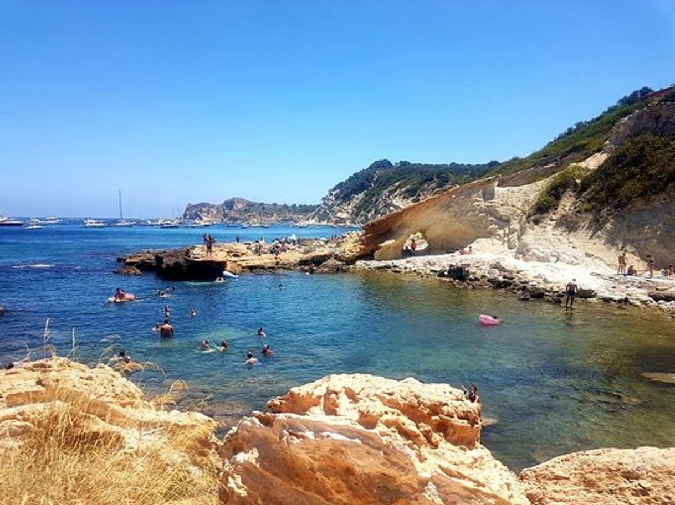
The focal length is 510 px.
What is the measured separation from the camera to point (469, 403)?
4.73m

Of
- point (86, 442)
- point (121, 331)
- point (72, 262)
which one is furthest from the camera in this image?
point (72, 262)

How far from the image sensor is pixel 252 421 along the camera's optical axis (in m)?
4.52

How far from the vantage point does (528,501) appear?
13.2 feet

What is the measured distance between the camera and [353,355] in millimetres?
20578

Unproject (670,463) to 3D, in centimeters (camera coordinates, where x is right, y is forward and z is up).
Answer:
(273, 417, -173)

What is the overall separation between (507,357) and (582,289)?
536 inches

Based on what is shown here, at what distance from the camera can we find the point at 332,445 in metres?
3.80

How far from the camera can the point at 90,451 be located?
14.5ft

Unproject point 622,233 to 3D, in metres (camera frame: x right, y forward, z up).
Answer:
(19.54, 34.88, 1.27)

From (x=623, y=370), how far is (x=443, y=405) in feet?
56.6

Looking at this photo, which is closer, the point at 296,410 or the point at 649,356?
the point at 296,410

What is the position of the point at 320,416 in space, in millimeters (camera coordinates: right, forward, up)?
(-134, 4035, -1303)

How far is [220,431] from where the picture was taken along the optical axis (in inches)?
514

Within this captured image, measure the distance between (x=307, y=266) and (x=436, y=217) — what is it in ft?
42.0

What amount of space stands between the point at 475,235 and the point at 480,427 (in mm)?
41445

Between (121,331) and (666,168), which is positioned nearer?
(121,331)

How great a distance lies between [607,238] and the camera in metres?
35.4

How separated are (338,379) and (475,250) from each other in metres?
40.6

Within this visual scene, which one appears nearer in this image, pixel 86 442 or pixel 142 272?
pixel 86 442

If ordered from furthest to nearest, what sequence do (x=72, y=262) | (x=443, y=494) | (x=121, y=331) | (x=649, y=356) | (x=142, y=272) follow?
(x=72, y=262), (x=142, y=272), (x=121, y=331), (x=649, y=356), (x=443, y=494)

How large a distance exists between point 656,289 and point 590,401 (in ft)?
57.0

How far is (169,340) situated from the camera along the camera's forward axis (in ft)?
74.8
